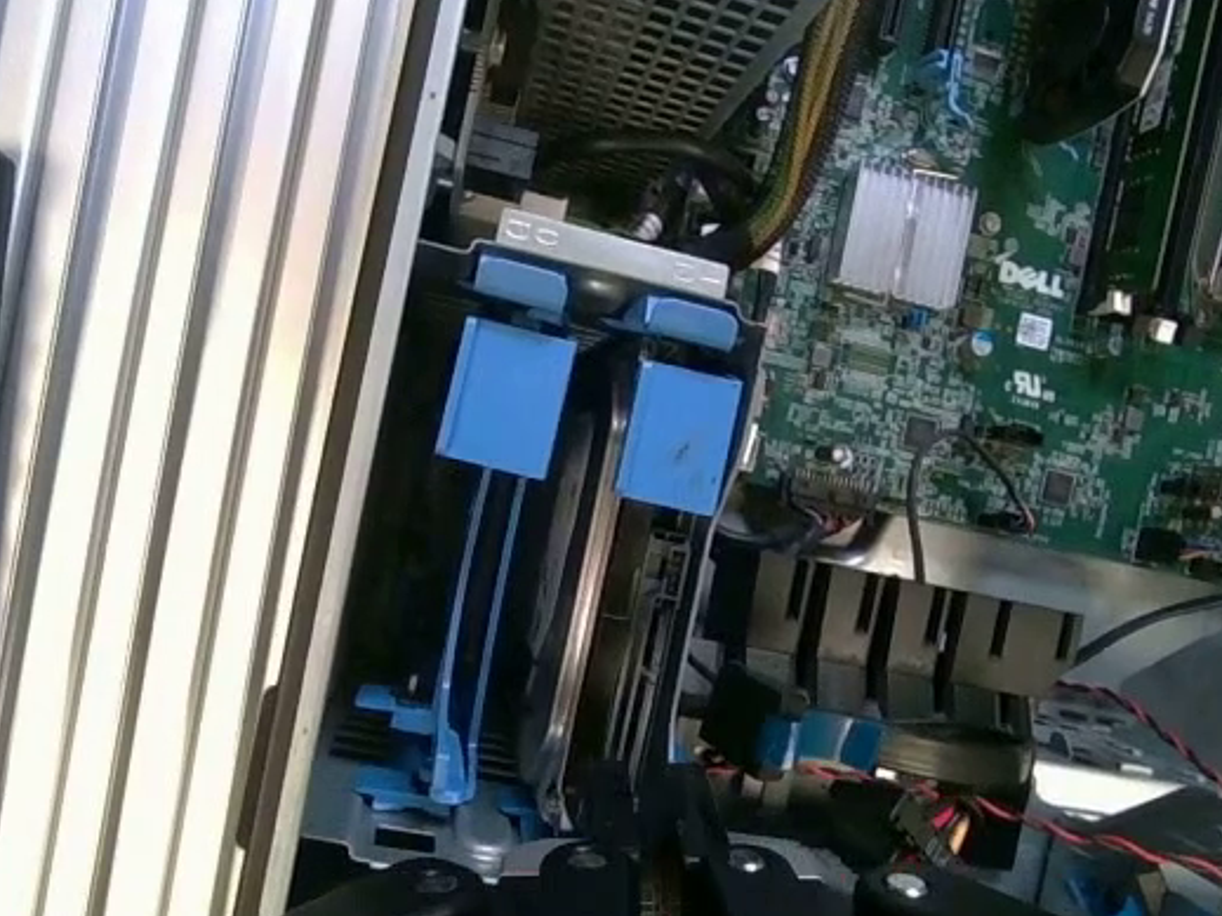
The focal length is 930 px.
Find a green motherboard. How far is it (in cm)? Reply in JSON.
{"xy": [1138, 425], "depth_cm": 34.2}
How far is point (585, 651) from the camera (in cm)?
18.3
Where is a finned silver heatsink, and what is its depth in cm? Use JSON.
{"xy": [910, 215], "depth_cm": 31.6}
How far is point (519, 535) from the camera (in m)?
0.21
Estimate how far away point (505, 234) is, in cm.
17.0
